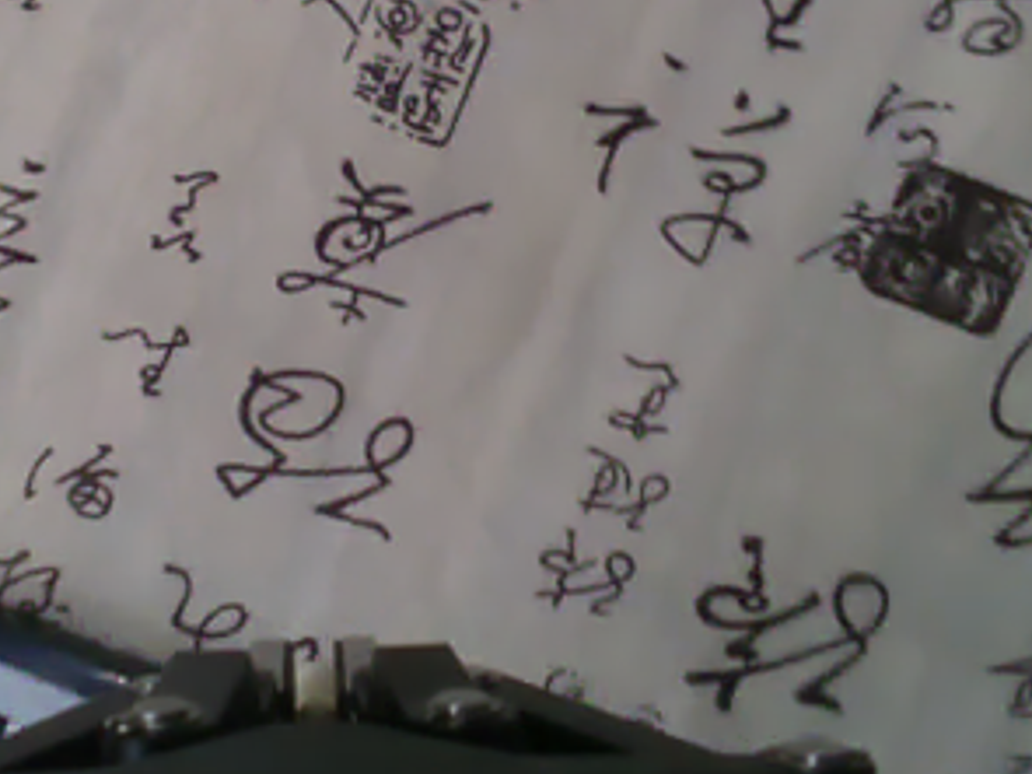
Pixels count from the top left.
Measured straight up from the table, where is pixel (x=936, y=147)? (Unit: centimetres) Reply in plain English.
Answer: Measured up from the table, pixel (x=936, y=147) is at 0.0 centimetres.
